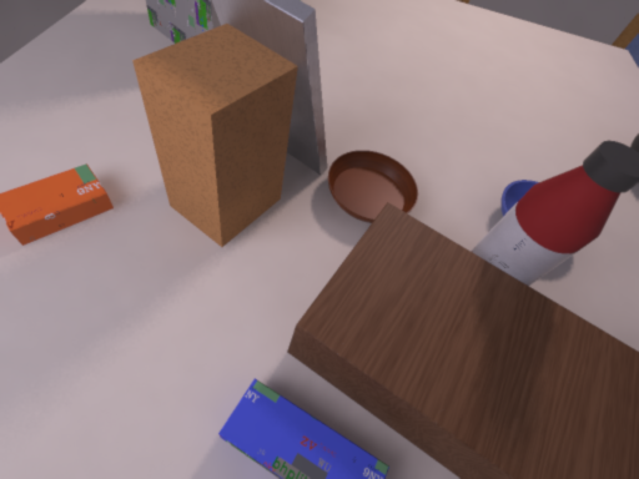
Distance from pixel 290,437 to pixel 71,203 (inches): 9.4 inches
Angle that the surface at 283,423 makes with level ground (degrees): 0°
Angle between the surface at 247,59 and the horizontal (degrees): 0°
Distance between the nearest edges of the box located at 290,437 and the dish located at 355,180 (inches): 6.5 inches
